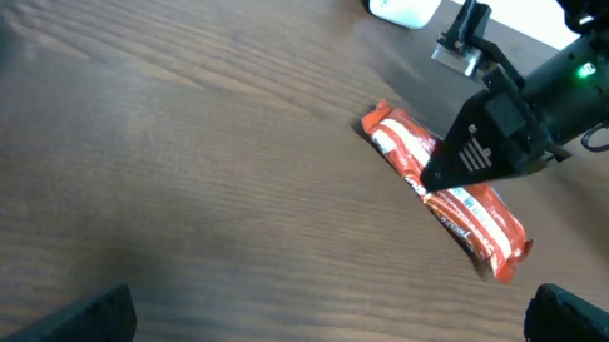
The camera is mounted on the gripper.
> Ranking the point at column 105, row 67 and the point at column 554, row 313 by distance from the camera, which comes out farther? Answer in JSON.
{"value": "point at column 105, row 67"}
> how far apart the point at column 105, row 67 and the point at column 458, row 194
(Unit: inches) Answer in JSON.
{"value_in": 10.7}
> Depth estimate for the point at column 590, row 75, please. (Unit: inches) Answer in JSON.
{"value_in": 9.0}
